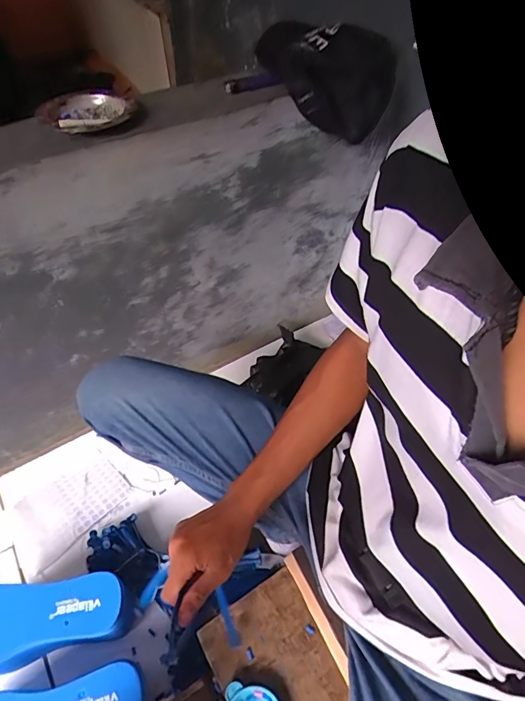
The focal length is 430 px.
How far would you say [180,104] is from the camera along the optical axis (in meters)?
0.560

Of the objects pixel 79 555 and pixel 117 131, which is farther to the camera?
pixel 79 555

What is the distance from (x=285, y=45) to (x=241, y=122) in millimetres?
149

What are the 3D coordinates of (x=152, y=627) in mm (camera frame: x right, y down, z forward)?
(-167, 421, 650)

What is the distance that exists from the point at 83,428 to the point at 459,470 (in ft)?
2.452

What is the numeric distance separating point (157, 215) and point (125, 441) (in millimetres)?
318

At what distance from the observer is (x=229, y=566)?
466 millimetres

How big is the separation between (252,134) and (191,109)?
0.095m

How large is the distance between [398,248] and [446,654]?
0.356 m

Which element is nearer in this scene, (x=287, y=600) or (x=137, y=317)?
(x=287, y=600)

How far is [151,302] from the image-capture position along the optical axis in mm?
720

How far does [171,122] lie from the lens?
0.544 metres

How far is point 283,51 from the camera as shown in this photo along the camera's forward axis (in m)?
0.624

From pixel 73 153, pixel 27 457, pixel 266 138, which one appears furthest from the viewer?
pixel 27 457

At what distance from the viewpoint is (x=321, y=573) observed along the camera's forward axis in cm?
43.6

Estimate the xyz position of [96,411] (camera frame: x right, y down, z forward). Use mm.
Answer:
(-202, 75, 523)

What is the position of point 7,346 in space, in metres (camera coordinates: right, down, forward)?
(-0.371, -0.006, 0.622)

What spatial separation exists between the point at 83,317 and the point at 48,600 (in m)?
0.389

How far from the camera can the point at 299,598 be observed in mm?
588

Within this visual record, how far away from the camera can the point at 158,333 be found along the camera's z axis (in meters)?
0.777

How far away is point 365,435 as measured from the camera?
40.7cm

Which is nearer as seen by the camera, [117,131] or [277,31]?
[117,131]

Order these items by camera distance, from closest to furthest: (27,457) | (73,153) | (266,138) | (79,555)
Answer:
(73,153), (266,138), (79,555), (27,457)
